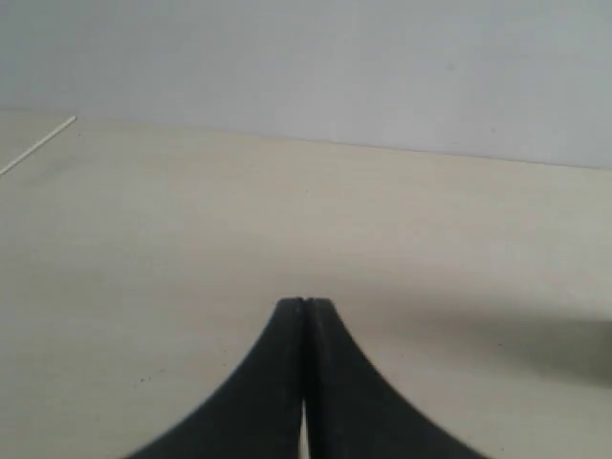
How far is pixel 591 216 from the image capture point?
55.5 centimetres

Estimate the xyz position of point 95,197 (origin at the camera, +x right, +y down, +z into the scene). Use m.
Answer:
(-0.224, -0.012, 0.508)

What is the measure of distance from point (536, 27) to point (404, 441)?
1.983 feet

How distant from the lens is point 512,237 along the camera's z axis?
1.658 feet

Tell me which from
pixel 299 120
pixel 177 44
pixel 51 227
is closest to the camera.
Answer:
pixel 51 227

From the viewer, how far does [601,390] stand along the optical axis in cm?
34.2

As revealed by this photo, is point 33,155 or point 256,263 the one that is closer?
point 256,263

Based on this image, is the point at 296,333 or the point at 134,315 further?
the point at 134,315

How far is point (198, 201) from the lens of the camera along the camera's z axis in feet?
1.700

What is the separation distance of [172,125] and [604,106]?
579 millimetres

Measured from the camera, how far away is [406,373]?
0.340 meters

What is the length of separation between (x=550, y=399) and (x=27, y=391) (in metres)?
0.351

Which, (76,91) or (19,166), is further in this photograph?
(76,91)

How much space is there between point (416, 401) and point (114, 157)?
0.455 metres

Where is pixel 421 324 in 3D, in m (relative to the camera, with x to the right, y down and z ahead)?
(0.095, 0.095, 0.384)

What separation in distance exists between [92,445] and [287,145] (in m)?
0.454

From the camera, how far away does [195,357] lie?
33.8 centimetres

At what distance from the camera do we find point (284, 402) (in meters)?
0.073

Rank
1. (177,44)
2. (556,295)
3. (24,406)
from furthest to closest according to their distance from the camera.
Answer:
(177,44) → (556,295) → (24,406)

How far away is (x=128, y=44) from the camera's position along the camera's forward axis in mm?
612

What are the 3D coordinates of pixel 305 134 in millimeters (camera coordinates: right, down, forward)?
(2, -106, 673)

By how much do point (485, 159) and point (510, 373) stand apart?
0.386 m

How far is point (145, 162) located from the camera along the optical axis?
1.923ft
